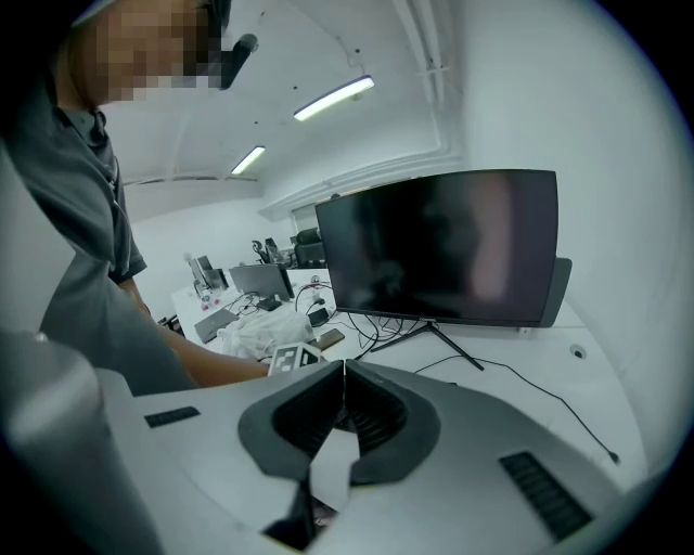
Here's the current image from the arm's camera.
please estimate depth for the spot at (441, 179)
Answer:
In this image, the depth of the spot at (441, 179) is roughly 289 mm.
How far is the spot at (416, 321) to the spot at (390, 166)?
Answer:
The distance of the spot at (416, 321) from the spot at (390, 166) is about 3024 mm.
Which one is deeper in the image, the spot at (214, 216) or the spot at (416, 321)?
Answer:
Comparing the spot at (416, 321) with the spot at (214, 216), the object at greater depth is the spot at (214, 216).
Compute the norm of the vector from the spot at (416, 328) to the spot at (442, 236).
Answer:
The distance from the spot at (416, 328) to the spot at (442, 236) is 318 mm.
Please compute the straight-line distance between the spot at (433, 143) and the spot at (214, 216).
Answer:
The spot at (433, 143) and the spot at (214, 216) are 4971 mm apart.
Less than 1000 mm between the lens and the spot at (390, 166)?
Answer:
no
In this image, which is closer: the spot at (442, 236) or the spot at (416, 328)?
Answer:
The nearer to the camera, of the spot at (442, 236) and the spot at (416, 328), is the spot at (442, 236).
distance from camera to the spot at (433, 143)?
Answer:
From the viewpoint of this photo, the spot at (433, 143) is 2082 mm away.
